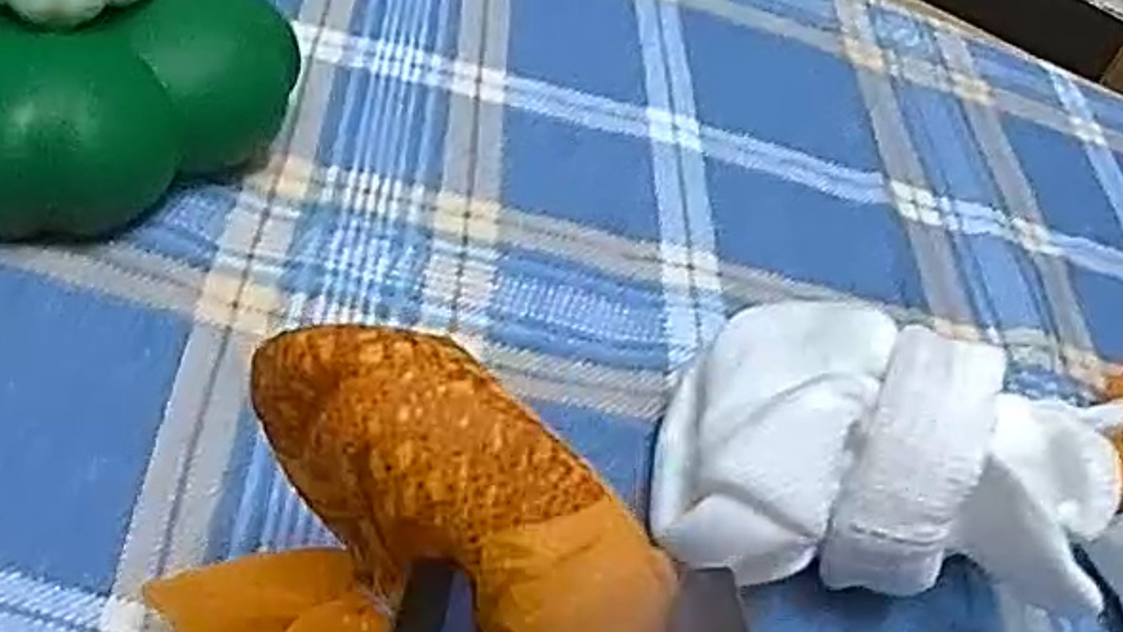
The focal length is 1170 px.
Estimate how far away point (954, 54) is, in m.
0.36
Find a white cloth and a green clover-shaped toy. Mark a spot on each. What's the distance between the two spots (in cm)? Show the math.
White cloth: at (861, 444), depth ≈ 17.8 cm
Green clover-shaped toy: at (25, 126), depth ≈ 18.1 cm
Difference across the image ≈ 14.7 cm
Depth difference = 18.1 - 17.8 = 0.3 cm
Distance = √(difference across the image² + depth difference²) = √(14.7² + 0.3²) = 14.7 cm
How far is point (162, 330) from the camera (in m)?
0.19
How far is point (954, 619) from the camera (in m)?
0.20
